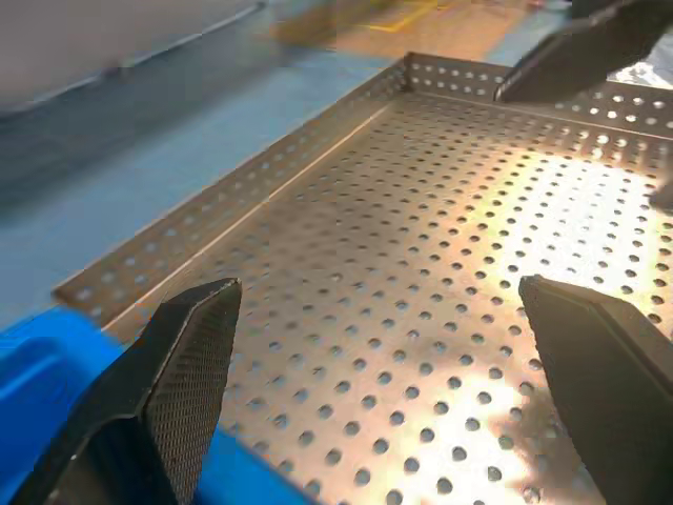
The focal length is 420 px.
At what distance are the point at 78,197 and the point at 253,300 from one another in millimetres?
214

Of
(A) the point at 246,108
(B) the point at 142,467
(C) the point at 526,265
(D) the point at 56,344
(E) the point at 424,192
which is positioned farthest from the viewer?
(A) the point at 246,108

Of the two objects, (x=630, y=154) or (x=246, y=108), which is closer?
(x=630, y=154)

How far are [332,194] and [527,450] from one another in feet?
0.717

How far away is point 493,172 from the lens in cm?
33.2

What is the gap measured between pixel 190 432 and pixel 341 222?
0.773 feet

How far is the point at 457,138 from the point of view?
37.6 cm

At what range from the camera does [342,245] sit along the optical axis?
0.924 feet

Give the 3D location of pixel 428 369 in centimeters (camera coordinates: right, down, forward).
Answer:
(4.7, 5.8, 20.6)

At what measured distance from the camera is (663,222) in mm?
268

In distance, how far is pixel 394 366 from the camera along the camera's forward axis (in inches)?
8.23

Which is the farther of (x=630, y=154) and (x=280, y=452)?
(x=630, y=154)

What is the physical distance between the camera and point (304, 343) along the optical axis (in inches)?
8.84

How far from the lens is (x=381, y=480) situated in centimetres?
17.0

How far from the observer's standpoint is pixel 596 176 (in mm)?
315

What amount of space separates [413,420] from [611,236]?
7.35 inches

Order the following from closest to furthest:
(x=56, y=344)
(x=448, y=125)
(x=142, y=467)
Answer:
(x=142, y=467) < (x=56, y=344) < (x=448, y=125)

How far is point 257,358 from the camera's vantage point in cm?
22.0

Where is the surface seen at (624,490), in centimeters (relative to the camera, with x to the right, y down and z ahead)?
(4.8, 3.9, 6.7)

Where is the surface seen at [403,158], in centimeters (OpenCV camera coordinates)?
(5.9, -8.3, 35.9)

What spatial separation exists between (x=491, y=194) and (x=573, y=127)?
0.433 feet

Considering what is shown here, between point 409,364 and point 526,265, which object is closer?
point 409,364

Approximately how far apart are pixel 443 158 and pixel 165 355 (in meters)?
0.325
